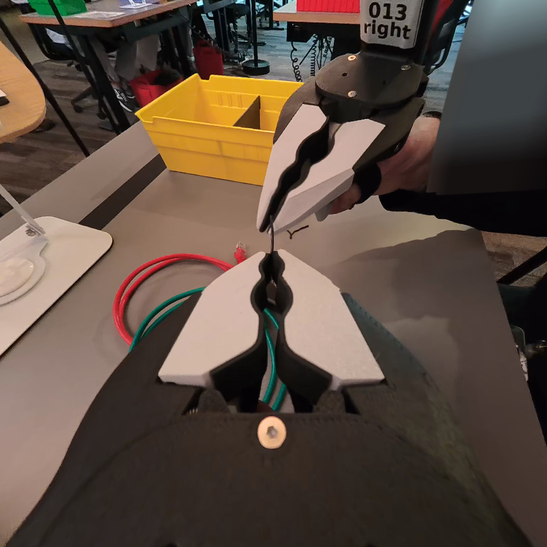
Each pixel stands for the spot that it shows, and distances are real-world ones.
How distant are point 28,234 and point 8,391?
21.6cm

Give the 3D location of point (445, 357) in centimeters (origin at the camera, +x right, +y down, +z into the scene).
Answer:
(18.4, 9.0, 24.6)

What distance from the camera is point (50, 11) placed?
1.568 metres

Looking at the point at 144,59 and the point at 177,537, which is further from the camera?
the point at 144,59

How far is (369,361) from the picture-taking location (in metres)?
0.068

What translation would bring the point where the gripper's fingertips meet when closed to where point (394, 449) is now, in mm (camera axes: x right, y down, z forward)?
(24, 46, -96)

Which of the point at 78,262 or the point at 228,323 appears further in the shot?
the point at 78,262

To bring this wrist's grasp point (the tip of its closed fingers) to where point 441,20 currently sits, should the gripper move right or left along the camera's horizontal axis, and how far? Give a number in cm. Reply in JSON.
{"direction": "right", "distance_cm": 112.4}

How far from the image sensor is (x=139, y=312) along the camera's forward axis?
0.280 m

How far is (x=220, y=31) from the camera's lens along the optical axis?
10.177 ft

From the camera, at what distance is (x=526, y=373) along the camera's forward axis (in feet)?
0.815

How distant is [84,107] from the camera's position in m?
2.478

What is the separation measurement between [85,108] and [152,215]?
127.08 inches

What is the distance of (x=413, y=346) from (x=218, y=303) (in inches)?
9.84

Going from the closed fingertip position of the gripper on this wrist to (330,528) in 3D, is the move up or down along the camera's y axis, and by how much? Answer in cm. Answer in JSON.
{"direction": "down", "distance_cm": 5.3}

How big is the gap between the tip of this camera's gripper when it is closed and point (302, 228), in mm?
231

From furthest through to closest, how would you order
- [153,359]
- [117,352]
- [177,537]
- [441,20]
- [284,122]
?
[441,20], [117,352], [284,122], [153,359], [177,537]

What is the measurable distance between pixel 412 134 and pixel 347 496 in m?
0.241

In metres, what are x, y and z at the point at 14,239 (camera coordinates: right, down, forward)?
(-0.390, -0.051, 0.345)

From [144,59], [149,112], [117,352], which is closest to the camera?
[117,352]

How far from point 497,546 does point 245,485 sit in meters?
0.042

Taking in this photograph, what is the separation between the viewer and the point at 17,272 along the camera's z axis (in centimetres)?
30.6

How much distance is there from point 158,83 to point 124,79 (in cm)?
41.8

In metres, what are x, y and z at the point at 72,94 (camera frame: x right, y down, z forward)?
(-2.360, -2.106, 2.699)

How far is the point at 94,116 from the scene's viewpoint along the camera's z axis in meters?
2.337

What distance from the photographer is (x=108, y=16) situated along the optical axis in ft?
4.927
